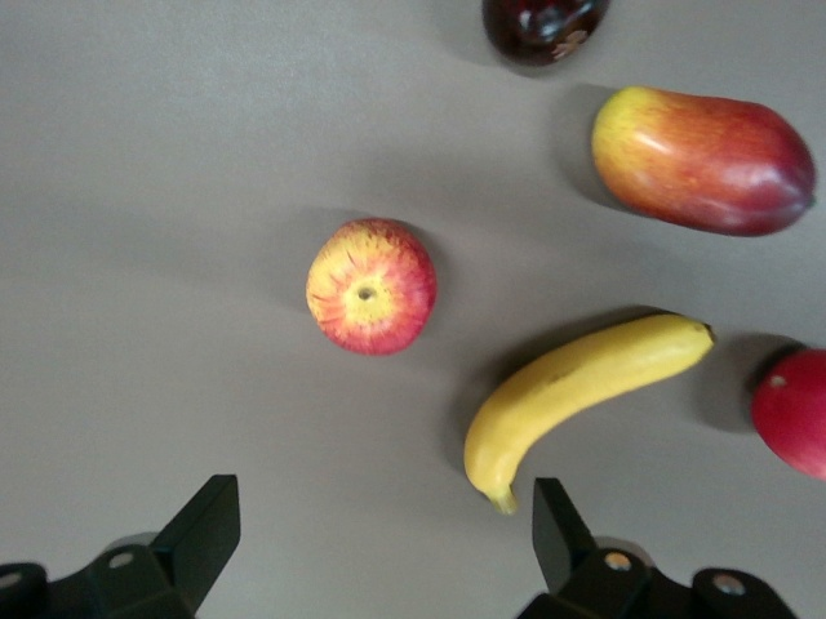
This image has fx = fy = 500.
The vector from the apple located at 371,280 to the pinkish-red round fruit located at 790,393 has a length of 10 inches.
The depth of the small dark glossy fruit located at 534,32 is 9 inches.
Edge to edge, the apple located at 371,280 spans 3 inches.
